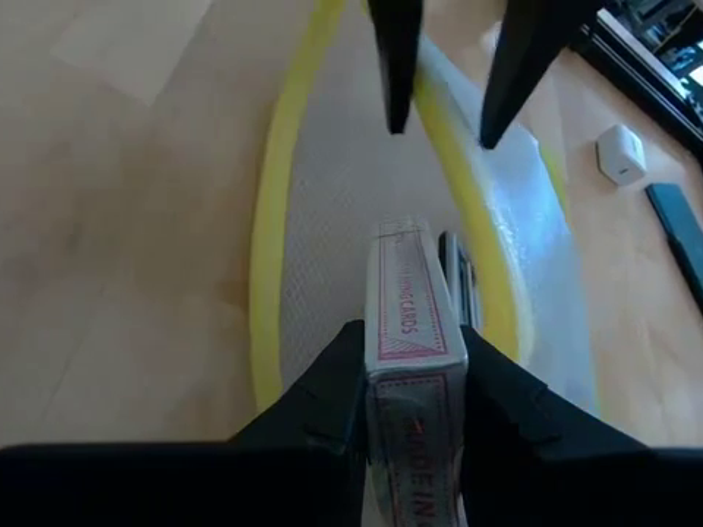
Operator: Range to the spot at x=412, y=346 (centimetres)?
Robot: Around 8.5 centimetres.
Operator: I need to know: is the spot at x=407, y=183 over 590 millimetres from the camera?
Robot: No.
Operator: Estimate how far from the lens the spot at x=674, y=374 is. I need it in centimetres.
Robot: Around 37.8 centimetres.
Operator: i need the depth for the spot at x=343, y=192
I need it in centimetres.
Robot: Around 25.5 centimetres.
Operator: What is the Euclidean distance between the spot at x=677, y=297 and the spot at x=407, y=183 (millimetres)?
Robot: Around 316 millimetres.
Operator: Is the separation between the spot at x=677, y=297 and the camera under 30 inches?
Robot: Yes.
